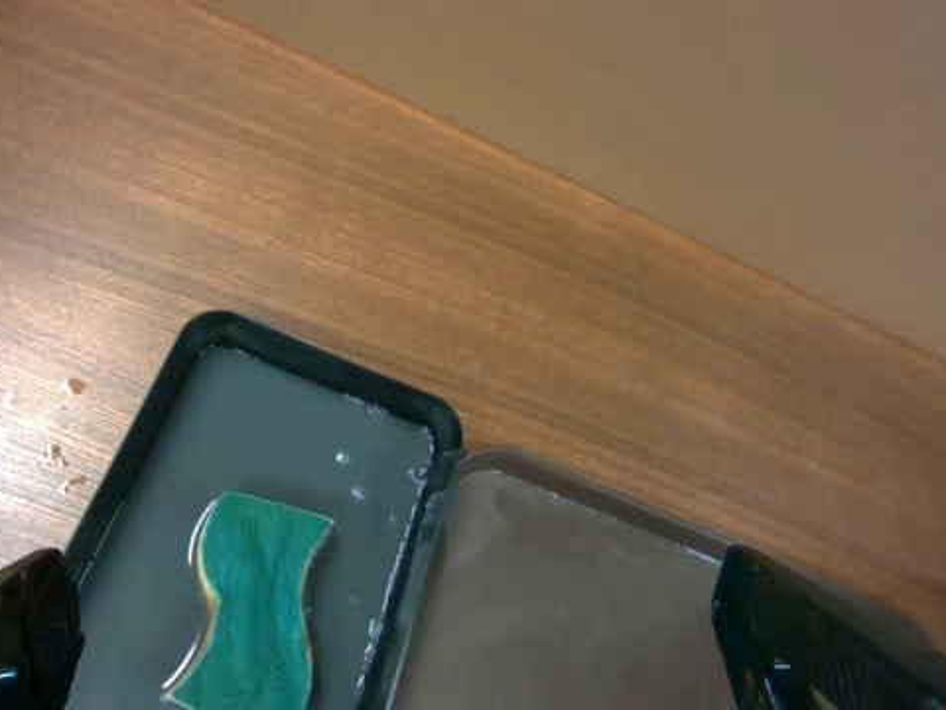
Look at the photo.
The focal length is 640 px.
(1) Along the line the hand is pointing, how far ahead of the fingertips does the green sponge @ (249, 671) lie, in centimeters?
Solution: I'd say 15.7 cm.
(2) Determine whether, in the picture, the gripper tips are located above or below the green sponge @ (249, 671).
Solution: The gripper tips appear above the green sponge @ (249, 671) in the picture.
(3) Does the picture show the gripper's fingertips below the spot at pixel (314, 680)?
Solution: No.
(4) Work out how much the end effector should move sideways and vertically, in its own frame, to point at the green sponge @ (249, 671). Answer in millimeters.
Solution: It's 78 mm left and 225 mm down.
